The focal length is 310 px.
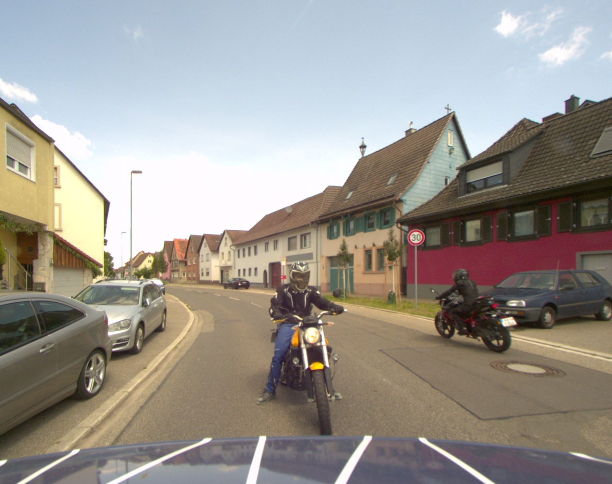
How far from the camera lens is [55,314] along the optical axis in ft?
10.7

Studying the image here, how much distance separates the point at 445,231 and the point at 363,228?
21.3 feet

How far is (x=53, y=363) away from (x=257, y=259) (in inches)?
1428

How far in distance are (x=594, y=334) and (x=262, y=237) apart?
3007cm

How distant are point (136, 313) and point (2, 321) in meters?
3.67

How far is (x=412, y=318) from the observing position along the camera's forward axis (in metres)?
11.0

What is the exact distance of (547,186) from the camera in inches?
527

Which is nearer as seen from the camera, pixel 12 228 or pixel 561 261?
pixel 12 228

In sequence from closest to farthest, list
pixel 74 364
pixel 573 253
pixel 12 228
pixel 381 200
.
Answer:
pixel 74 364 → pixel 12 228 → pixel 573 253 → pixel 381 200

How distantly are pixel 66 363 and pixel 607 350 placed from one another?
915 centimetres

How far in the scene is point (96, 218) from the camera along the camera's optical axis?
66.6 ft

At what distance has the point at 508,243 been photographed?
14673 millimetres

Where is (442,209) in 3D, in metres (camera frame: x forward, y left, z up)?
(16.92, -6.58, 1.47)

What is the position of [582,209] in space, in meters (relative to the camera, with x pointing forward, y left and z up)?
(12.75, -9.56, 1.02)

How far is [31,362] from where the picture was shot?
254 cm

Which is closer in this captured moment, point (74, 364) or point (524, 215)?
point (74, 364)

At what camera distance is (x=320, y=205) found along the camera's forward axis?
30.5m

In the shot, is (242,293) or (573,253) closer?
(573,253)

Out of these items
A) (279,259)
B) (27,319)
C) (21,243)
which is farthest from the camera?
(279,259)

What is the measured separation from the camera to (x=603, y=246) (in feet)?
39.8

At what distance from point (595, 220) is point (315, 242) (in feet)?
57.0

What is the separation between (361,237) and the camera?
75.5 feet

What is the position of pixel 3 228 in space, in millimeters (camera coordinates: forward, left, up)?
(8372, 9200, 441)
